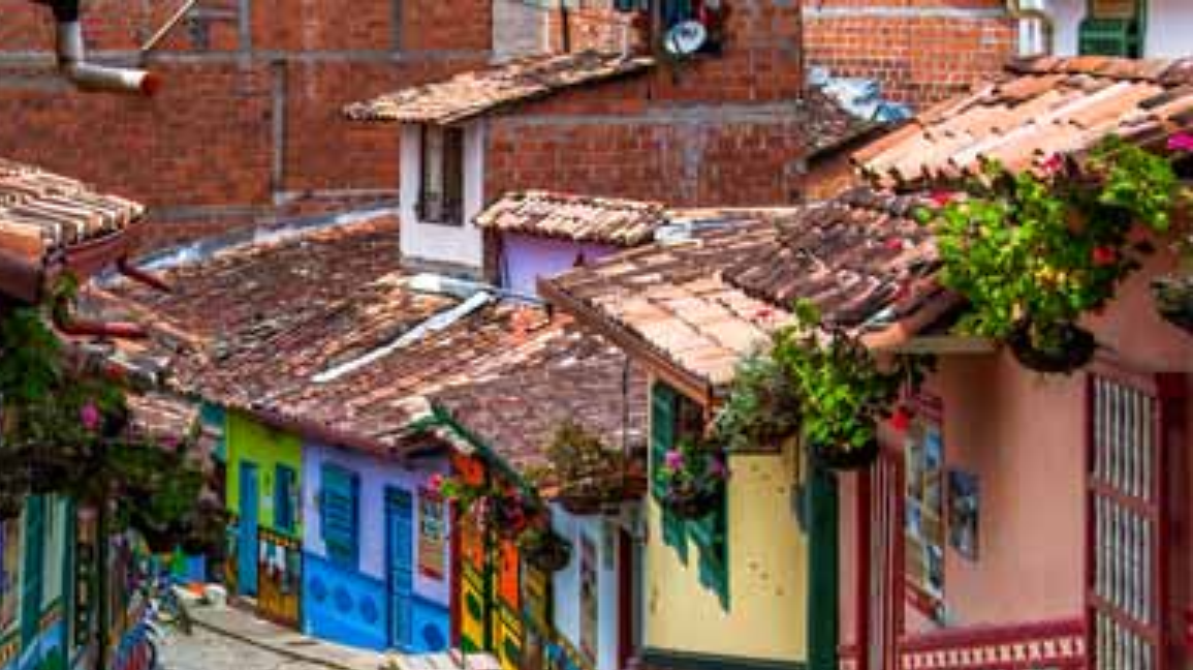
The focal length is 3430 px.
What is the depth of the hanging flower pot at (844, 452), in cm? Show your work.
Edge pixels: (809, 452), (880, 448)
True size ≈ 33.2 cm
Size in pixels = sqrt((880 - 809)^2 + (452 - 448)^2) = 71 px
Depth = focal length * true size / size in pixels = 3430 * 33.2 / 71 = 1603.9 cm
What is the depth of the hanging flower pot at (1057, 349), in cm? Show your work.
Edge pixels: (1007, 349), (1099, 346)
True size ≈ 31.8 cm
Size in pixels = sqrt((1099 - 1007)^2 + (349 - 346)^2) = 92 px
Depth = focal length * true size / size in pixels = 3430 * 31.8 / 92 = 1185.6 cm
